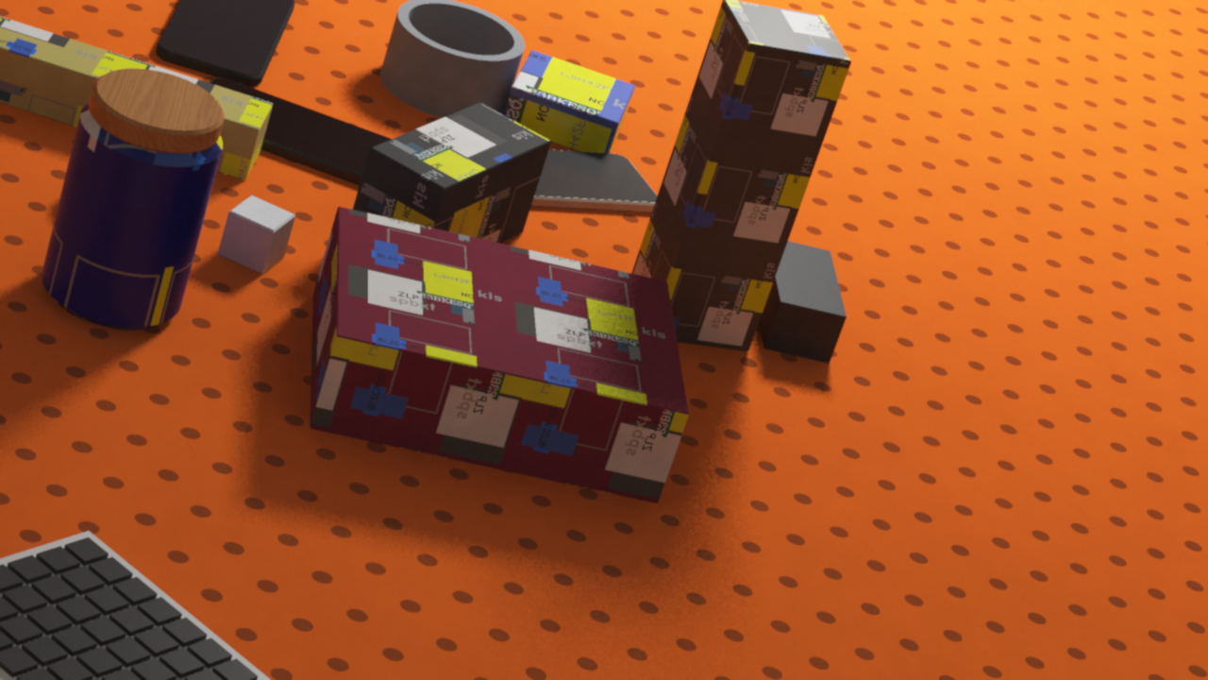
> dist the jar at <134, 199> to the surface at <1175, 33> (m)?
1.25 m
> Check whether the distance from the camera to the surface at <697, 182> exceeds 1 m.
Yes
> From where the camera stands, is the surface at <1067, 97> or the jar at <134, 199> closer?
The jar at <134, 199>
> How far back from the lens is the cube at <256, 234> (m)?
2.09 m
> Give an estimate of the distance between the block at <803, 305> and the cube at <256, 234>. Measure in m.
0.36 m
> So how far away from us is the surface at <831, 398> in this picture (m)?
2.17 m
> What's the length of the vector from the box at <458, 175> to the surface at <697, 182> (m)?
0.15 m
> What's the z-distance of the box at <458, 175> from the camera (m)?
2.13 m
